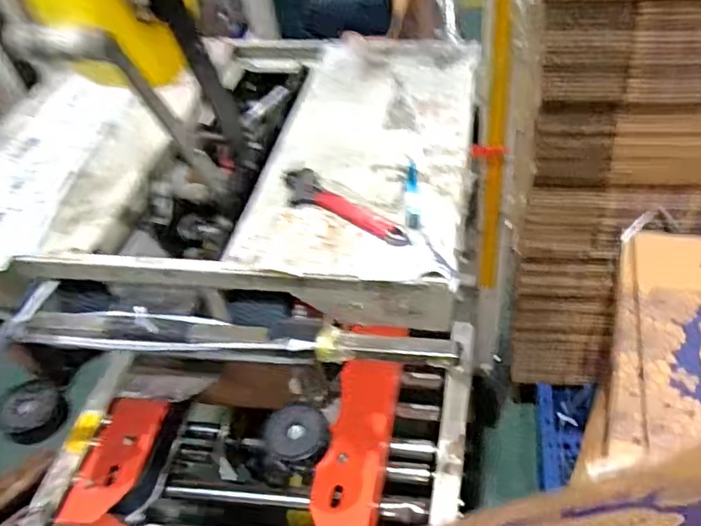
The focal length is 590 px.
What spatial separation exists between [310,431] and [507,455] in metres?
0.948

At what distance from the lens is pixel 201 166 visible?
2.463 feet

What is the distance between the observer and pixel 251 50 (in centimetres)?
109.6

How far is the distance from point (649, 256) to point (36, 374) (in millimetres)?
937

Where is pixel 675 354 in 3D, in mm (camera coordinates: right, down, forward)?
(492, 136, 835)

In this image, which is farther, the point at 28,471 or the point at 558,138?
the point at 28,471

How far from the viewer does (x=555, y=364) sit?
1360 mm

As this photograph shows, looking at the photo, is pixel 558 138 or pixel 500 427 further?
pixel 500 427

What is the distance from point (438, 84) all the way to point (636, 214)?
447 mm

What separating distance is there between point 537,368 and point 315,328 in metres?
0.894

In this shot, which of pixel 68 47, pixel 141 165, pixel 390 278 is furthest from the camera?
pixel 141 165

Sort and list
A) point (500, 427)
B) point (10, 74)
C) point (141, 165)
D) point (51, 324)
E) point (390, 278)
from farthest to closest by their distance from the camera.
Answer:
point (500, 427)
point (10, 74)
point (141, 165)
point (51, 324)
point (390, 278)

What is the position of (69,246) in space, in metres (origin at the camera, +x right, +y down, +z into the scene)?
(-0.327, -0.015, 0.759)

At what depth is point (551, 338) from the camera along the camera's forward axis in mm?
1324

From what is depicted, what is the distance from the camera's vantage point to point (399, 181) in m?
0.753

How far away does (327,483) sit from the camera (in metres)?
0.860

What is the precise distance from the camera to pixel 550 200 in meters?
1.047

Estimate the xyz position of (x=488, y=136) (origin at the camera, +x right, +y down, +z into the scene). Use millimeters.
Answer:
(202, -181, 864)

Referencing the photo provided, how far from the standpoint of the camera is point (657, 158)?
969mm

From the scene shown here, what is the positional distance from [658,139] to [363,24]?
53.2 centimetres

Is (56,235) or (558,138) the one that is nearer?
(56,235)

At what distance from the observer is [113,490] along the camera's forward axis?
926 mm

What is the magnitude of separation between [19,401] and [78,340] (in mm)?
137
